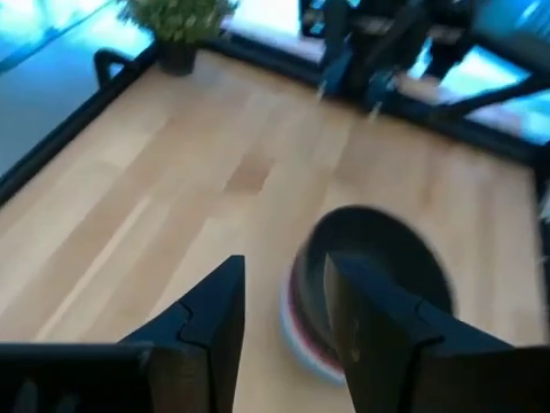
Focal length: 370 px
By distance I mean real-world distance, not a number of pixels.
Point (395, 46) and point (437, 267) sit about 0.219 m from each other.
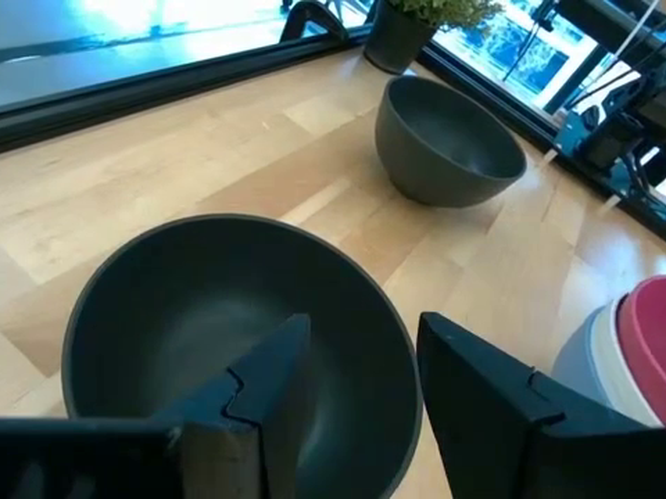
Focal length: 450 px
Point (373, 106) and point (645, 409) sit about 0.425 m from each other.
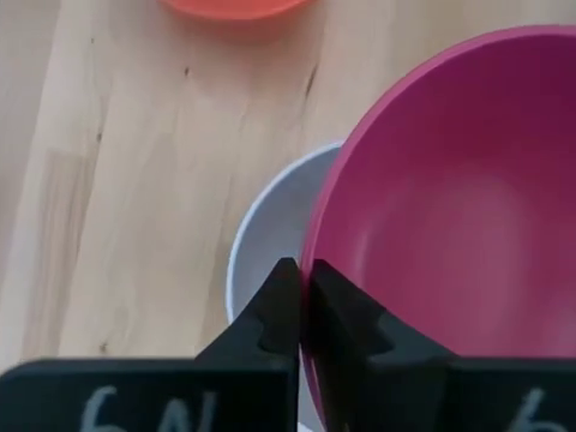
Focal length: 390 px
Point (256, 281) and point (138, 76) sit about 0.168 m from each other.
